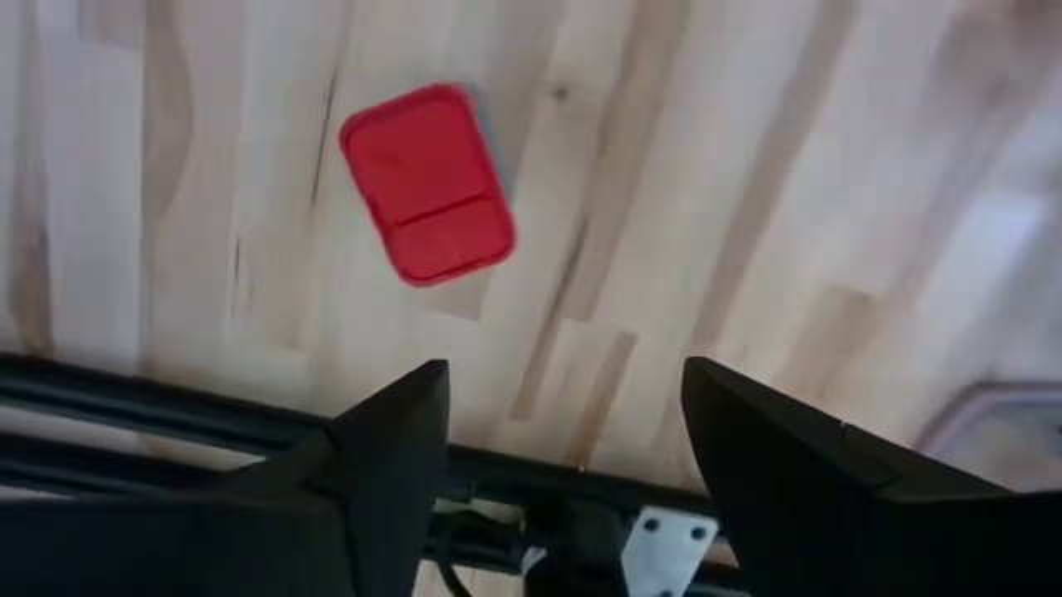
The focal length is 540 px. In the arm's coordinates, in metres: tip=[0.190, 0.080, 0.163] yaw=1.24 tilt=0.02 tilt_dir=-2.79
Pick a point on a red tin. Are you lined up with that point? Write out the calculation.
Red tin: at (427, 184)
Going straight down, the gripper lands at: (554, 214)
Gap right in the image ≈ -0.047 m
Gap up in the image ≈ 0.027 m
Image right, in the arm's axes = (cos(yaw), sin(yaw)) = (cos(1.24), sin(1.24)) = (0.325, 0.946)
Image up, in the arm's axes = (-sin(yaw), cos(yaw)) = (-0.946, 0.325)
Move = gap right * image right + gap up * image up = -0.047 * (0.325, 0.946) + 0.027 * (-0.946, 0.325) = (-0.041, -0.036) m
Goal = tip + move = (0.190, 0.080) + (-0.041, -0.036) = (0.149, 0.044) m
Distance to move = sqrt((-0.041)^2 + (-0.036)^2) = 0.055 m
Lined up (within 0.02 m)? 0.055 >= 0.02, so no
